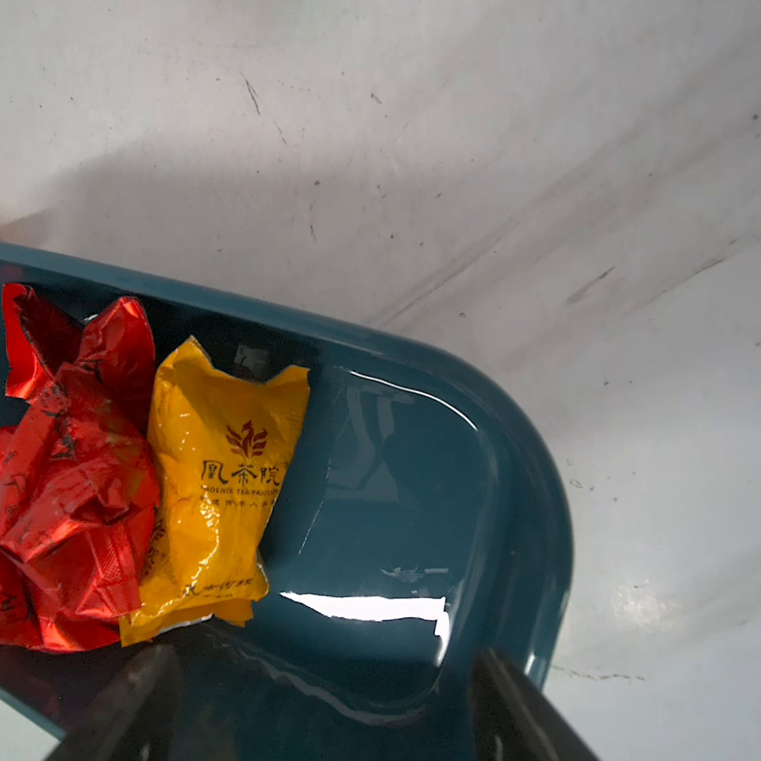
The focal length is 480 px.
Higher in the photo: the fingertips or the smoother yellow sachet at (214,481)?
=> the smoother yellow sachet at (214,481)
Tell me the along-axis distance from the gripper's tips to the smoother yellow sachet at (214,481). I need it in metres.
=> 0.066
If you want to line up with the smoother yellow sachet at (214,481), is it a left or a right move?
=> left
